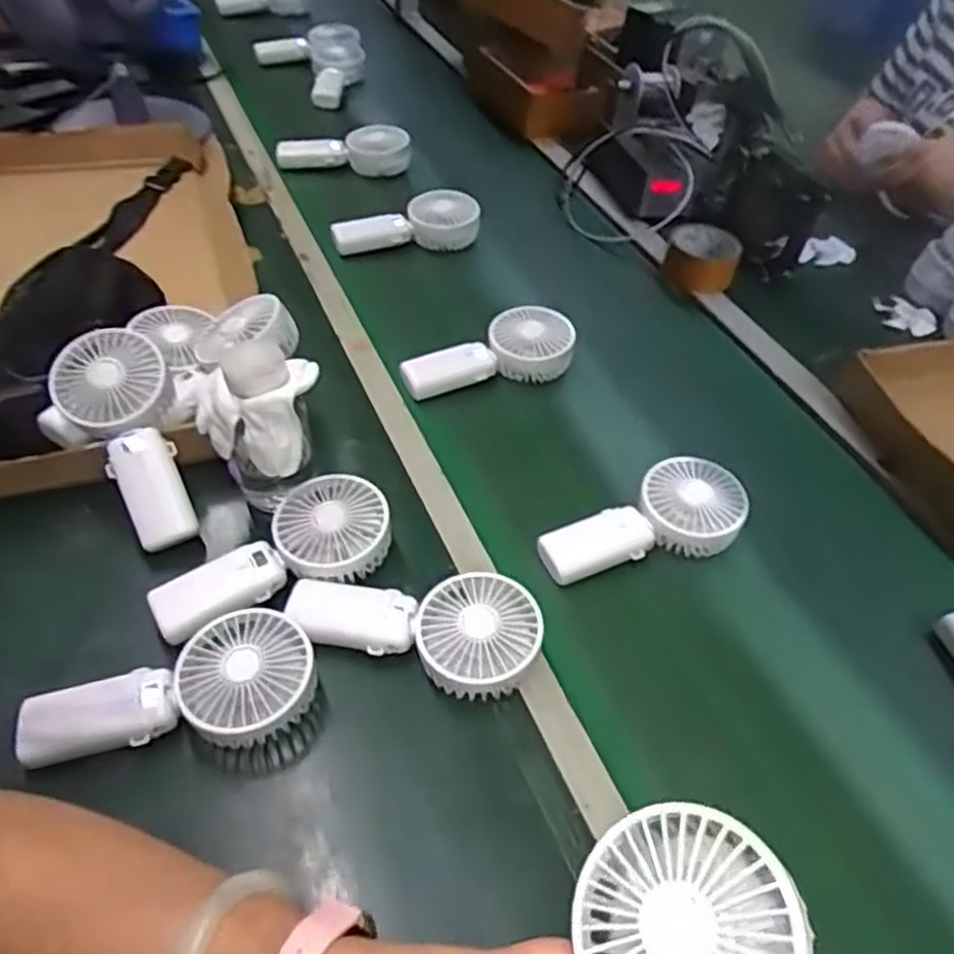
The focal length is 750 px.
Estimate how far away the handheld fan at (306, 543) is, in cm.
57.4
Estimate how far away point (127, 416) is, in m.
0.59
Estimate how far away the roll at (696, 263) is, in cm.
95.9
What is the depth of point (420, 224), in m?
0.94
